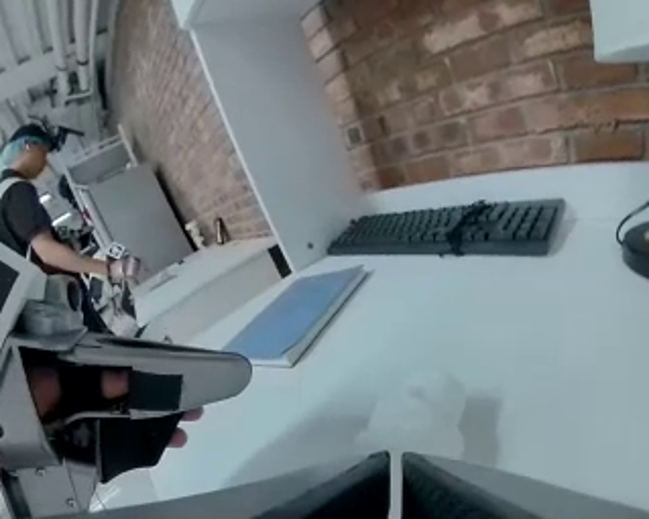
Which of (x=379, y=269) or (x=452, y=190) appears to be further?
(x=452, y=190)

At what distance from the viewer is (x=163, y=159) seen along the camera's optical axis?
223.4cm

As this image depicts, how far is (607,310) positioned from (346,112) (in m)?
0.70

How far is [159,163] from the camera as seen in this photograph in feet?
7.75

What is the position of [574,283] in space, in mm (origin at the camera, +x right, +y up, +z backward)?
(249, -18, -244)

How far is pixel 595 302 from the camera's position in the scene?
0.686ft

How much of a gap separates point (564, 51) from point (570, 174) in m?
0.19

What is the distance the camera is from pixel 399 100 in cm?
60.9

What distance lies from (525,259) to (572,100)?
0.933 feet

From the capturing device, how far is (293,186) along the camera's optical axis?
628 millimetres

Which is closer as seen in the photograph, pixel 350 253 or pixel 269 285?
pixel 350 253

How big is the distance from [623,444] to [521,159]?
0.50 m

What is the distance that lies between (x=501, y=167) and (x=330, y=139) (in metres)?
0.36

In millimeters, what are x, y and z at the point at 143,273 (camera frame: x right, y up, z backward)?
(-1414, -80, -2340)

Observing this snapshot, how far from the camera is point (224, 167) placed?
4.759 feet

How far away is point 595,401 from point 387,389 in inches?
6.22

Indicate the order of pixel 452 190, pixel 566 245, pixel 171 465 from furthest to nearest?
pixel 452 190 > pixel 566 245 > pixel 171 465

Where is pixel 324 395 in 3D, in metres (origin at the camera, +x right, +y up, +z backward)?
(-0.003, -0.122, -0.262)

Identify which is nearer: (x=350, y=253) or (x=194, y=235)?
(x=350, y=253)

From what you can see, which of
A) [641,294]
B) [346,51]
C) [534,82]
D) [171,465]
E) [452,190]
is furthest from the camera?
[346,51]

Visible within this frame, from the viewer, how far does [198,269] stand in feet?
4.56

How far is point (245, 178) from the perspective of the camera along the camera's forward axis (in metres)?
1.34

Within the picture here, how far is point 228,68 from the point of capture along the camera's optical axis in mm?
539
